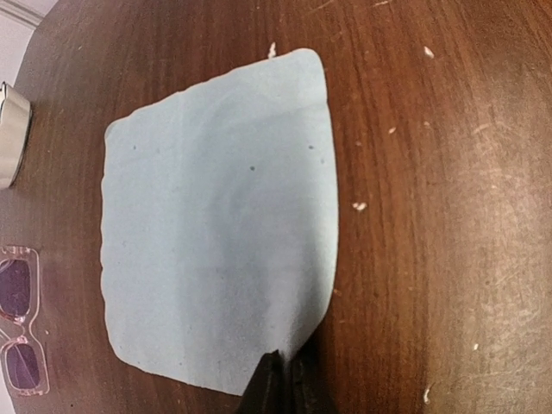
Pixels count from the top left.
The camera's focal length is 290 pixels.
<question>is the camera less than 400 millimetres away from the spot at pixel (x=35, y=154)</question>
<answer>Yes</answer>
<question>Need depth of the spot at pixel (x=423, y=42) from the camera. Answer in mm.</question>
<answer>87 millimetres</answer>
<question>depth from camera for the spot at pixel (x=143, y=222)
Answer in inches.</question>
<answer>5 inches</answer>
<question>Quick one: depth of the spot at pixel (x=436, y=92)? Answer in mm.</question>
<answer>85 millimetres</answer>
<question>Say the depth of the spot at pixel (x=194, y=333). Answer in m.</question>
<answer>0.11 metres</answer>
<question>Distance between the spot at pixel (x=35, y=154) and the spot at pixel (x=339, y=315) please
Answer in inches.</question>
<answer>12 inches</answer>
